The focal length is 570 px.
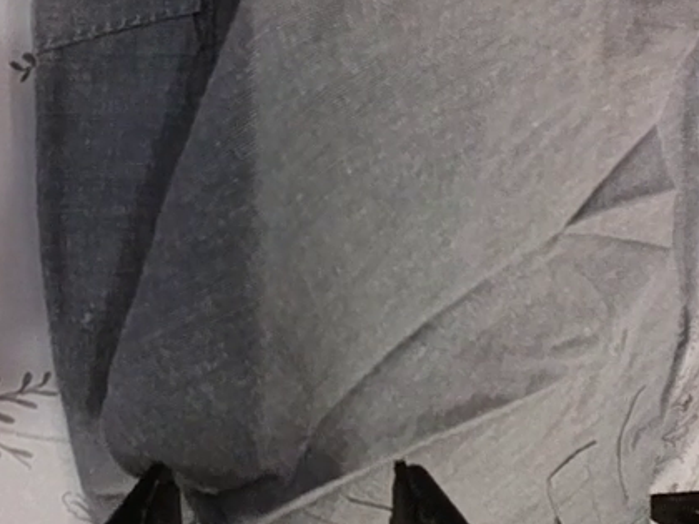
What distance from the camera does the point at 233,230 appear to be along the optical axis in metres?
0.091

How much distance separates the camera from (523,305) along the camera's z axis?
0.157m

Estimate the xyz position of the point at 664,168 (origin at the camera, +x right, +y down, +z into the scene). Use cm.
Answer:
(11.0, -2.9, 17.5)

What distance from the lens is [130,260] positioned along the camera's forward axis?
10.3 cm

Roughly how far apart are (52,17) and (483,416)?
148 millimetres

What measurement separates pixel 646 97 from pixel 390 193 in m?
0.101

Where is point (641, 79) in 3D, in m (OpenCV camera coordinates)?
(0.090, -0.052, 0.150)

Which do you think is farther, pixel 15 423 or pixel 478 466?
pixel 478 466

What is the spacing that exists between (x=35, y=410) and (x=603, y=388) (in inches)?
7.08

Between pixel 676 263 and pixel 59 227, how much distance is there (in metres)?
0.206

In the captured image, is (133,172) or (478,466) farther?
(478,466)

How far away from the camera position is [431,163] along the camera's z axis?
0.385ft

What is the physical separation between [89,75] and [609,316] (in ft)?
0.545

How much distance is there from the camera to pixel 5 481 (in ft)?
0.336

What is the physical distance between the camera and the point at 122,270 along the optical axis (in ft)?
0.334

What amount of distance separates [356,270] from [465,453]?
0.082 meters

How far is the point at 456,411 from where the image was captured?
0.150 m

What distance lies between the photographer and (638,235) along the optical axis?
0.577 ft

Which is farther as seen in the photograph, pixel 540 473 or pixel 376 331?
pixel 540 473

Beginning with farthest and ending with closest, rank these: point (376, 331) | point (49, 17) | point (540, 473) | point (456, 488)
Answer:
point (540, 473) → point (456, 488) → point (376, 331) → point (49, 17)

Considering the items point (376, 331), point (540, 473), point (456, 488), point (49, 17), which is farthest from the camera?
point (540, 473)

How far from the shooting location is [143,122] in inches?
3.83

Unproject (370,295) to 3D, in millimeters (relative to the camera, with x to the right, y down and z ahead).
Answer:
(4, 7, 119)
